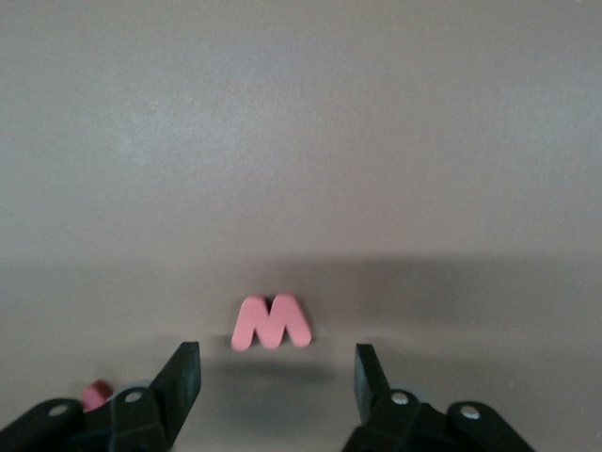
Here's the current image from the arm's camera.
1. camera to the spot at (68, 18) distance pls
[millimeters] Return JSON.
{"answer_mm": 167}
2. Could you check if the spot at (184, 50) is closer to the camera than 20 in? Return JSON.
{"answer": true}
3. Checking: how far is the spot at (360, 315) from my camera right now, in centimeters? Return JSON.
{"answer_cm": 17.2}
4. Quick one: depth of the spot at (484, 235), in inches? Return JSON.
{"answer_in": 6.6}
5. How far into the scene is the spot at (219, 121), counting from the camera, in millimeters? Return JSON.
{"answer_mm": 168}
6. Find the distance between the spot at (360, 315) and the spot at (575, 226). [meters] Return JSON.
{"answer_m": 0.108}
